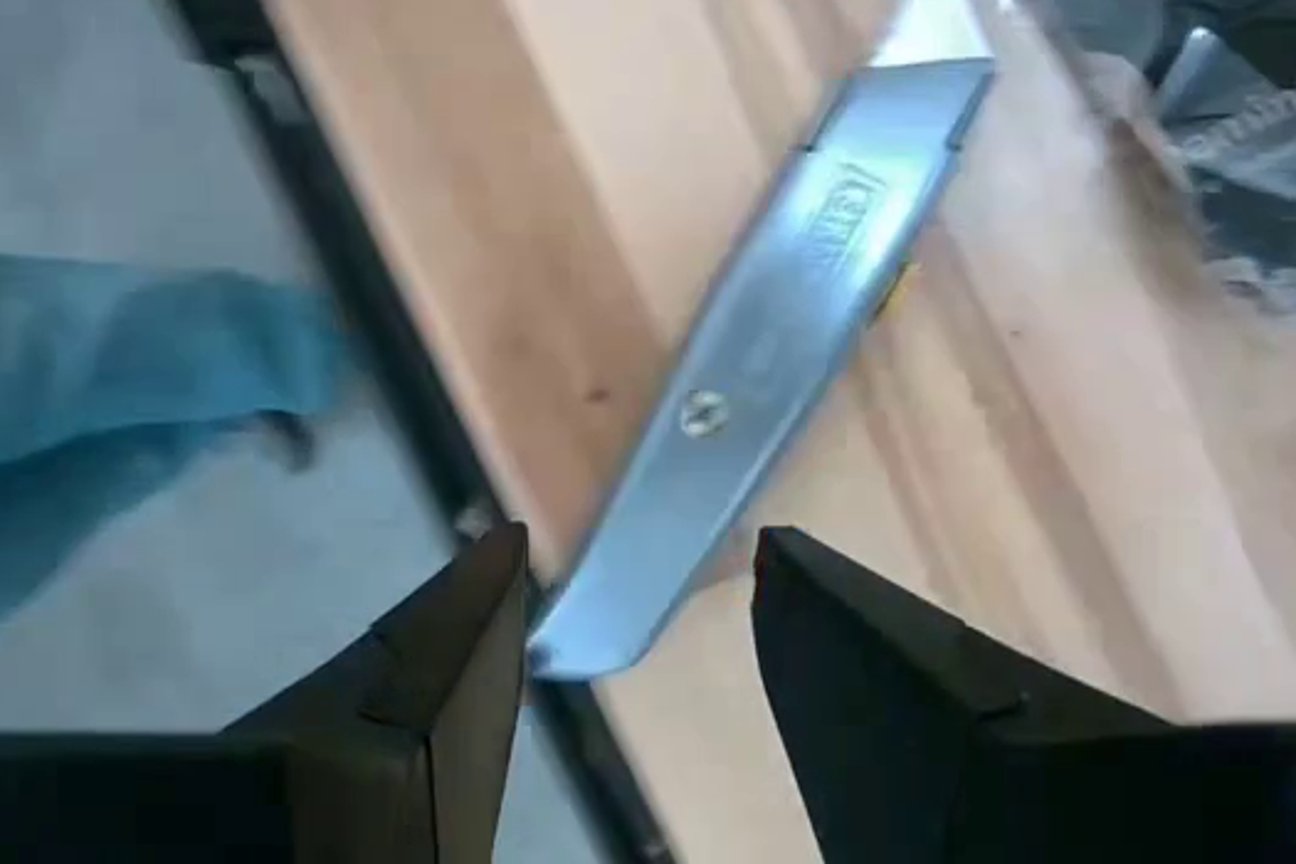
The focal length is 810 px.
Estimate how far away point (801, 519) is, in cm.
17.5
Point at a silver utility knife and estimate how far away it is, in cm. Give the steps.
Position in the image: (808, 275)
Opposite edges: (706, 300), (833, 376)
Size in pixels = sqrt((833 - 706)^2 + (376 - 300)^2) = 148 px
Real size: about 3.1 cm
Distance from the camera = focal length * real size / size in pixels = 810 * 3.1 / 148 = 17.0 cm
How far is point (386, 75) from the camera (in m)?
0.180
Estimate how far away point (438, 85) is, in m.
0.178
